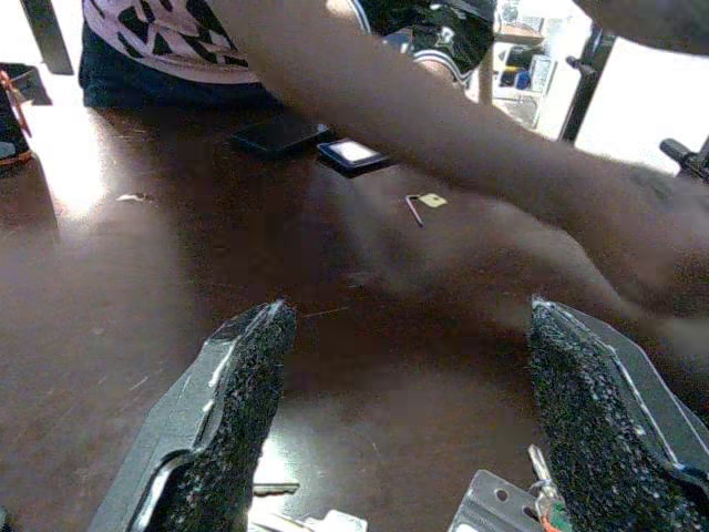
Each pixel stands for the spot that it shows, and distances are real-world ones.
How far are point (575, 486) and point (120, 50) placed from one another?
711mm

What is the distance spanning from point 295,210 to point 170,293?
0.495 ft

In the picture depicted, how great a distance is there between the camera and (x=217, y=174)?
48.3 centimetres

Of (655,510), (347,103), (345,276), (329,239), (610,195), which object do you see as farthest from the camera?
(329,239)

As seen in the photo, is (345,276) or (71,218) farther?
(71,218)

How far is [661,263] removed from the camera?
0.819ft

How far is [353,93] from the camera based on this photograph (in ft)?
1.014

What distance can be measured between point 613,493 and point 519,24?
1.530 m

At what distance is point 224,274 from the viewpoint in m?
0.344

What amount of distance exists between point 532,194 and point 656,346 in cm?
13.9

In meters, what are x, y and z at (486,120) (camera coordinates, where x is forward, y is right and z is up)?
(0.288, 0.082, 0.090)

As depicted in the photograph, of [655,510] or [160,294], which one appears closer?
[655,510]

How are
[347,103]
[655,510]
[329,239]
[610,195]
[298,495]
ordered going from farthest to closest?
[329,239] > [347,103] > [610,195] > [298,495] > [655,510]

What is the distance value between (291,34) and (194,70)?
0.365m

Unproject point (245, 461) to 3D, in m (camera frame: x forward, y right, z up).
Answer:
(0.079, -0.020, -0.035)

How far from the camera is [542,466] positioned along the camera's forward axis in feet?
0.751

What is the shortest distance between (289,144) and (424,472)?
409mm

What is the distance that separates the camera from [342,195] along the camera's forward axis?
18.21 inches

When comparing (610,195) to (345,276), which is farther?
(345,276)

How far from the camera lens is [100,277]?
33.4 cm

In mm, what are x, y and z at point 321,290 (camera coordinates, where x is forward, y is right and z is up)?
(335, -28, -22)

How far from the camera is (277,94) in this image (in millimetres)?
348

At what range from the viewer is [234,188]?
1.509ft
